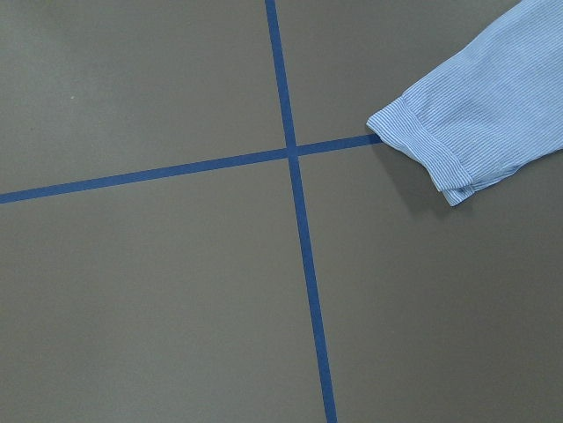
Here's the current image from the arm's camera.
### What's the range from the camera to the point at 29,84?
43.0 centimeters.

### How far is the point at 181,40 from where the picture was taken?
41.8 centimeters.

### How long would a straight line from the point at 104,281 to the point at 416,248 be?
30.7 centimeters.

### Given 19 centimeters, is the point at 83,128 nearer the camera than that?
No.

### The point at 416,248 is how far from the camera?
38.5 centimeters.

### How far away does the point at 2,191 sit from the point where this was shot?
42.4 centimeters.

